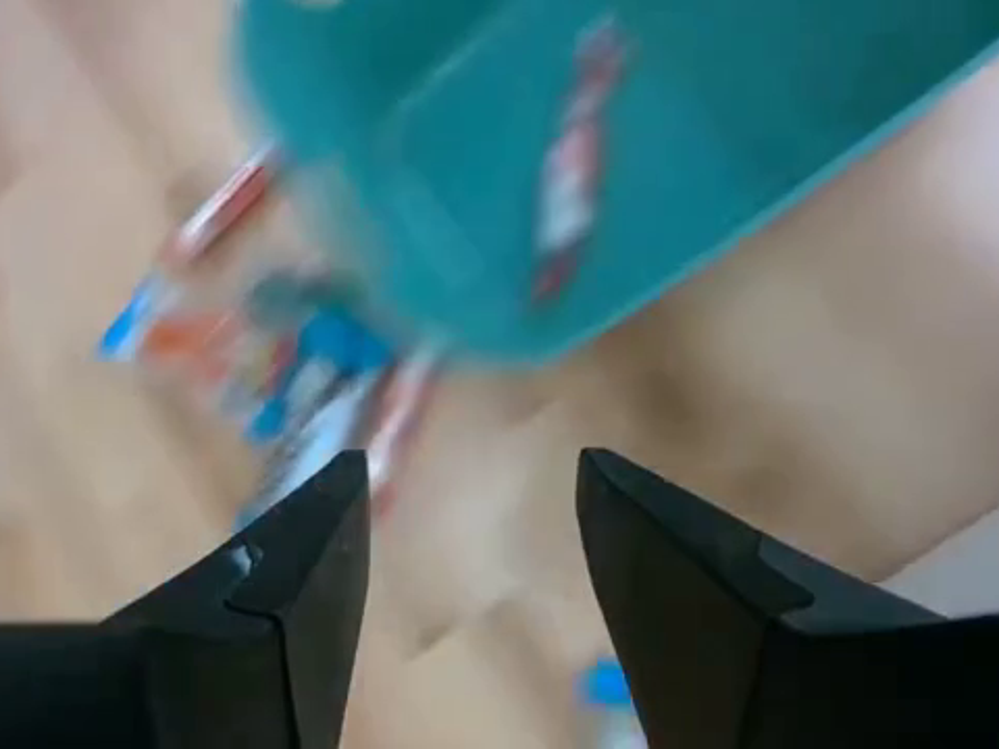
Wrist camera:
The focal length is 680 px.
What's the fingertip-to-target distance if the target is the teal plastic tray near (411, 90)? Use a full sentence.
Measured at the fingertips, my distance to the teal plastic tray is 18.8 centimeters.
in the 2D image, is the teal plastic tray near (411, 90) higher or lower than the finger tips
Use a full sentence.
The teal plastic tray near (411, 90) is higher in the 2D image.
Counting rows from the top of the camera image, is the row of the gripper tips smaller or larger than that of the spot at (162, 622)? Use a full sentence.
The row number is smaller for the gripper tips.
